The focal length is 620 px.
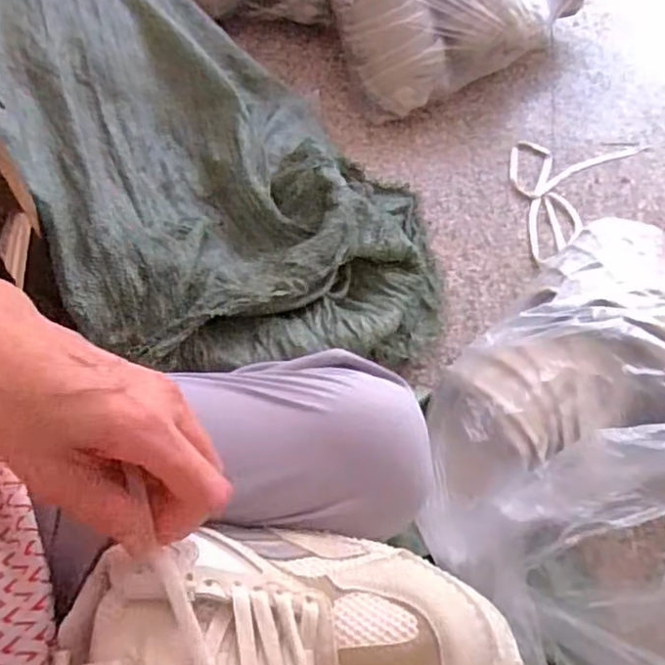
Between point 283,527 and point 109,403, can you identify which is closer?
point 109,403

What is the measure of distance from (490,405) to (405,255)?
254 mm

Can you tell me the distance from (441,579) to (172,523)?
13.9 cm

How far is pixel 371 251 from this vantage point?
0.878m

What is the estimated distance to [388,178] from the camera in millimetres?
998

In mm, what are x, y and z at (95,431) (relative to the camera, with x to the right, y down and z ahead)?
(-104, 42, 269)

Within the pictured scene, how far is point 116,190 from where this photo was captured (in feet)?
2.535

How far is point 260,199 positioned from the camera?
2.854ft

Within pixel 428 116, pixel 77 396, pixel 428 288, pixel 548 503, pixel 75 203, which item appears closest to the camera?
pixel 77 396

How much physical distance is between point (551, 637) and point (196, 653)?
0.497 meters

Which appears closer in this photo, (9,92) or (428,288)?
(9,92)

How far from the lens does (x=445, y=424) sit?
2.456 feet

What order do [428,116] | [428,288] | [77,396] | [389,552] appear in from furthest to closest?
[428,116] > [428,288] > [389,552] > [77,396]

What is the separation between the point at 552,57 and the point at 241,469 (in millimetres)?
1101

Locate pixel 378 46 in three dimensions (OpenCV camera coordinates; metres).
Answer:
(0.075, -0.474, 0.980)

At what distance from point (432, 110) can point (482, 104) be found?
0.097 m

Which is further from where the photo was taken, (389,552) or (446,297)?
(446,297)

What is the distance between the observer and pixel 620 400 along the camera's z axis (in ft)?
2.311

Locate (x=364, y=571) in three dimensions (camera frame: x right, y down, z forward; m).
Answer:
(0.015, 0.121, 0.342)

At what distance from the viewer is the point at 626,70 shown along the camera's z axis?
3.802 ft

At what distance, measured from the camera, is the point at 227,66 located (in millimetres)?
938

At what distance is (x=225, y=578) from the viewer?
322 mm

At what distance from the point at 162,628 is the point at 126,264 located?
0.517 m
